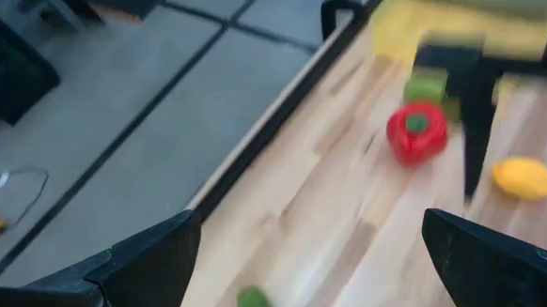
If a push sent the glossy red pepper at x=415, y=128 sliding toward the lemon at x=523, y=177, which direction would it head from the camera's viewpoint, right or left?
right
Which thirds line could the lemon at x=523, y=177 reach without crossing the centre of the frame: left or right?
right
If someone looks at a mirrored copy of this photo, which side, left or right, should they search for the glossy red pepper at x=415, y=128?
left
After a quarter turn clockwise of the image, which of the glossy red pepper at x=415, y=128 or the lemon at x=523, y=177 lies closer to the left edge?
the lemon
Which is safer from a crop that removes the top part of the photo, the glossy red pepper at x=415, y=128 or the lemon at x=523, y=177?
the lemon
